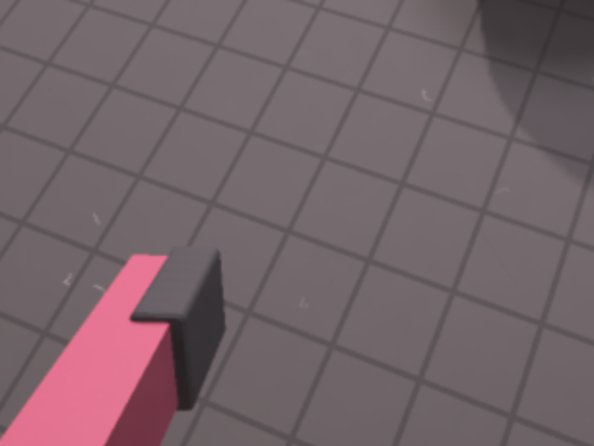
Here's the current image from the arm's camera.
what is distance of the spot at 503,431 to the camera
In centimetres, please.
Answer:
I'd say 16.2 centimetres.
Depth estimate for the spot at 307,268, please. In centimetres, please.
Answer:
Roughly 18.4 centimetres.
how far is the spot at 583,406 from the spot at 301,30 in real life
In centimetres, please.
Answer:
Roughly 12.1 centimetres.
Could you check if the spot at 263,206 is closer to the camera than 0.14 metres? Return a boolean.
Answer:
false
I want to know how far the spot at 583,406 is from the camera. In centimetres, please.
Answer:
Around 16.1 centimetres.
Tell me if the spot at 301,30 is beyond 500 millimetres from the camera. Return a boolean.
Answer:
false
